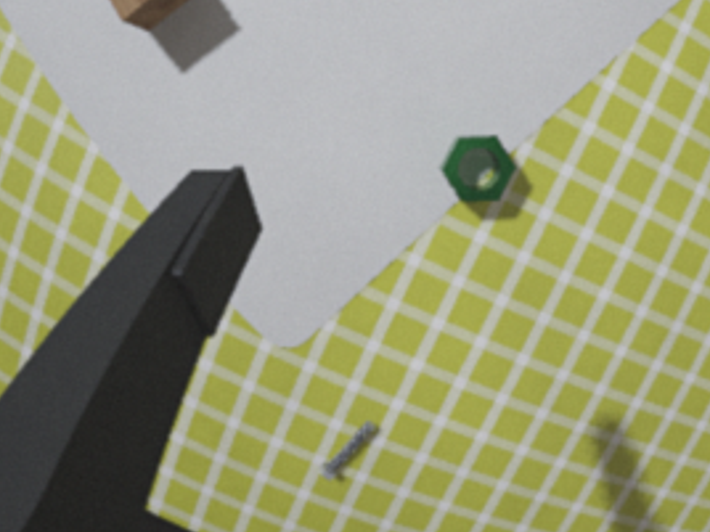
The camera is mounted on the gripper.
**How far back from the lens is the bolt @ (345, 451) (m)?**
0.279 m

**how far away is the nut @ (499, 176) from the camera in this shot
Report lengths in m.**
0.242 m

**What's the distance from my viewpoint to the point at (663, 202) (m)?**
0.256 m

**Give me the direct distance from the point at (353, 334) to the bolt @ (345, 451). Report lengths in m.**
0.053 m

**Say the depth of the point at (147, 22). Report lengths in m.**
0.238 m

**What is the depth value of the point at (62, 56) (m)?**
0.253 m

